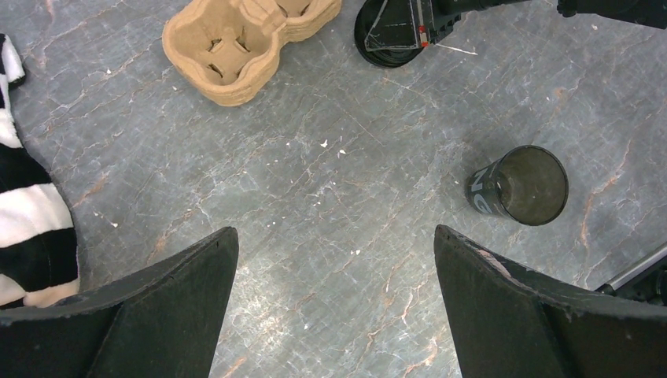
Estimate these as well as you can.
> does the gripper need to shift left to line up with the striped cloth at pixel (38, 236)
yes
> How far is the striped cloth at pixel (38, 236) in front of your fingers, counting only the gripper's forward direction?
around 10.5 cm
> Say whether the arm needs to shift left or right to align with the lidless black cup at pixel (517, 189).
right
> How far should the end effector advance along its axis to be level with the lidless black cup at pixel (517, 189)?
around 19.4 cm
